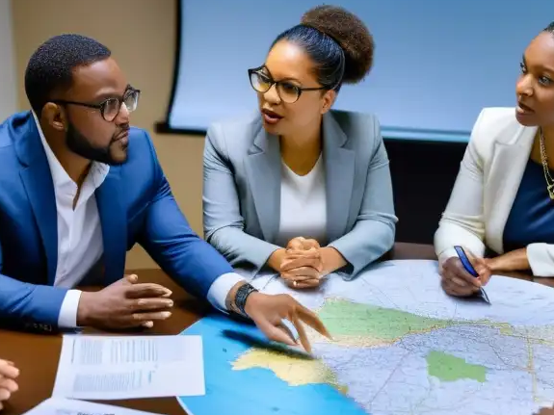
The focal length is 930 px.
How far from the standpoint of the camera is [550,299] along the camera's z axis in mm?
2374

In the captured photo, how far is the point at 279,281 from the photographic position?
249 cm

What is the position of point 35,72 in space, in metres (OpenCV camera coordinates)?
(-0.62, -0.34, 2.38)

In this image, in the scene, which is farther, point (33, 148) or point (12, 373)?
point (33, 148)

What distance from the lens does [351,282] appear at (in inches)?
99.5

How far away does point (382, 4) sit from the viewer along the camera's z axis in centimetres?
403

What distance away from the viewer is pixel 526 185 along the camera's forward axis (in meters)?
2.83

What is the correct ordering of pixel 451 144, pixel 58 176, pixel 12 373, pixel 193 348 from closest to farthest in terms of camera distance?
pixel 12 373
pixel 193 348
pixel 58 176
pixel 451 144

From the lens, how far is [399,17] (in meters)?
4.02

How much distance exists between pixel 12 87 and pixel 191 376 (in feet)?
10.4

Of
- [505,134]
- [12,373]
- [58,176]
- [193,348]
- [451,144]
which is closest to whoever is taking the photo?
[12,373]

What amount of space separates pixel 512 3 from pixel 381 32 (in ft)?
1.86

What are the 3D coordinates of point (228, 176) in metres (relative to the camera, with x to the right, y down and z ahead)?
(-0.14, -0.09, 2.79)

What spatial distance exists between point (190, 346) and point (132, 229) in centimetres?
66

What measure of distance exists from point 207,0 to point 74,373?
2.72 meters

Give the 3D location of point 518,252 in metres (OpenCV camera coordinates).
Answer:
(0.70, 0.13, 2.68)

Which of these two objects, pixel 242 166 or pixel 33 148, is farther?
pixel 242 166

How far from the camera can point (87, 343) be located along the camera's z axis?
2.02m

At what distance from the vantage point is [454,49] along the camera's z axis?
13.0 ft

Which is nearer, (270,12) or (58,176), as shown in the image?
(58,176)

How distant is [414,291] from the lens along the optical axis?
2.45 meters

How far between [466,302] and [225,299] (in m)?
0.61

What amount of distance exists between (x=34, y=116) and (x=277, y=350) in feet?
2.97
